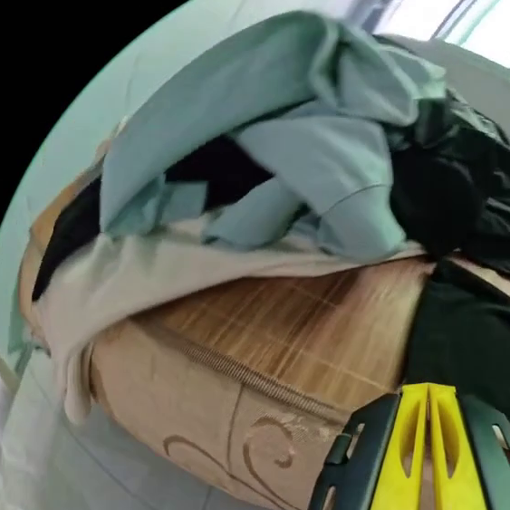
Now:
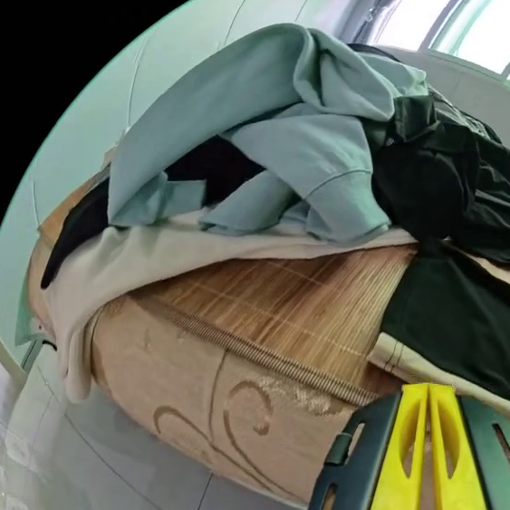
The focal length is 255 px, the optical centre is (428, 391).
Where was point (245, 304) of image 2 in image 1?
[258, 332]
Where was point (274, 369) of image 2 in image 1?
[295, 405]
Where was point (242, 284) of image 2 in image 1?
[252, 307]
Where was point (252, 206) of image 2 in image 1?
[259, 219]
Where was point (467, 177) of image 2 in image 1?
[480, 185]
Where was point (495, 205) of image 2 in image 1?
[505, 213]
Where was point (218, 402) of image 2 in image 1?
[237, 436]
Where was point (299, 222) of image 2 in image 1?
[309, 234]
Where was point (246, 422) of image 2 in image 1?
[268, 456]
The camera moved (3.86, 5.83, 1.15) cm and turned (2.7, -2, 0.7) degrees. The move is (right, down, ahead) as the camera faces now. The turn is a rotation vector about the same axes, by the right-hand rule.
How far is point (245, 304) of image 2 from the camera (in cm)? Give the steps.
In image 1: (258, 332)
Lens distortion: too large to triangulate
Estimated depth ≈ 29.4 cm
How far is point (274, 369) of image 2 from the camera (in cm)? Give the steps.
In image 1: (295, 405)
Lens distortion: too large to triangulate
Estimated depth ≈ 27.8 cm
